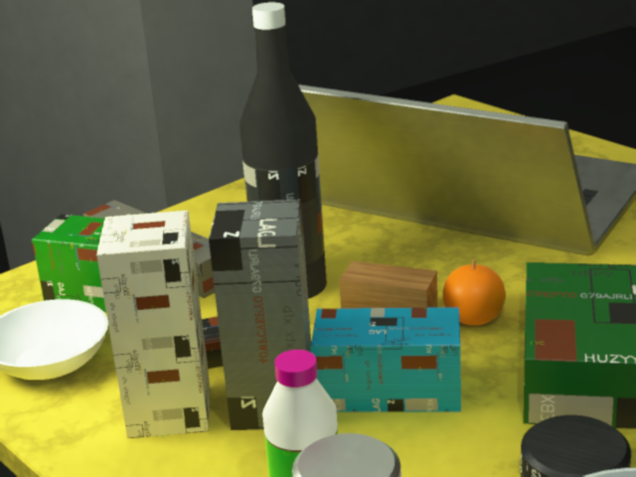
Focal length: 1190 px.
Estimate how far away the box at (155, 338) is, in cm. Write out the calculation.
True size ≈ 19.3 cm
Edge pixels: (140, 214), (167, 434)
Size in pixels = √((167 − 140)² + (434 − 214)²) = 222 px
Depth = focal length × true size ÷ size in pixels = 1190 × 19.3 ÷ 222 = 103.5 cm
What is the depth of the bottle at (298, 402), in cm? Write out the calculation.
True size ≈ 7.2 cm
Edge pixels: (295, 349), (302, 450)
Size in pixels = √((302 − 295)² + (450 − 349)²) = 101 px
Depth = focal length × true size ÷ size in pixels = 1190 × 7.2 ÷ 101 = 84.8 cm
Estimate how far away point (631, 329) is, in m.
1.015
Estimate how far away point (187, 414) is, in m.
1.023
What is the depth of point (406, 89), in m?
4.203
